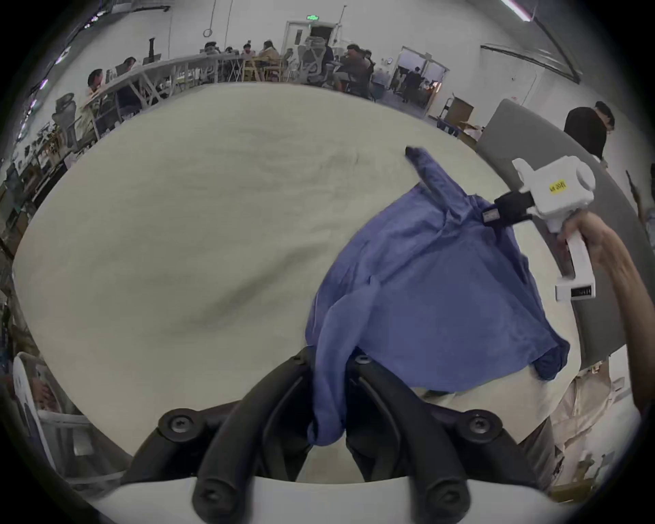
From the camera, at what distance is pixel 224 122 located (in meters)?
0.358

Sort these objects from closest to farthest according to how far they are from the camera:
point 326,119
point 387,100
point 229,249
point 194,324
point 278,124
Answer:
point 194,324, point 229,249, point 278,124, point 326,119, point 387,100

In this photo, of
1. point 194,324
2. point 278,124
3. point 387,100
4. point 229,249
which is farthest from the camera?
point 387,100

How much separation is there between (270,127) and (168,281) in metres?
0.394

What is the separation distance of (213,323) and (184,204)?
0.164m

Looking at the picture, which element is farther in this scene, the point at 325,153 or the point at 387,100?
the point at 387,100

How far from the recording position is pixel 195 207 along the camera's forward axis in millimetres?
201

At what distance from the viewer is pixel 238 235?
19.3 centimetres

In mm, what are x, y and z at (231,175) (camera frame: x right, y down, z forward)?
(-141, -128, 244)

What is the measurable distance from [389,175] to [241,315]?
13.45 inches

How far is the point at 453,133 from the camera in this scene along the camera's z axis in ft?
12.079

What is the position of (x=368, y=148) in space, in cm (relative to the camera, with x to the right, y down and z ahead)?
(9.1, -25.7, 38.5)

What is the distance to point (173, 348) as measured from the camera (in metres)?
0.124

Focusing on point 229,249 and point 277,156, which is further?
point 277,156

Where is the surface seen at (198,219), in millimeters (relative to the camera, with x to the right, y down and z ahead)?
(-152, -51, 192)

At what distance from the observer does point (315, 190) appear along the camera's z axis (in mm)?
256

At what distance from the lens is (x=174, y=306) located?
14.1 cm

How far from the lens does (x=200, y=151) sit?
269 millimetres

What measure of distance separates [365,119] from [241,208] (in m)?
0.604

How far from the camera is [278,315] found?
0.540 ft

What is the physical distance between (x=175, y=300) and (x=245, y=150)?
27.6 cm

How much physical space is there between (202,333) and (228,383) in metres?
0.048

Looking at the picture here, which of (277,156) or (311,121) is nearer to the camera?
(277,156)
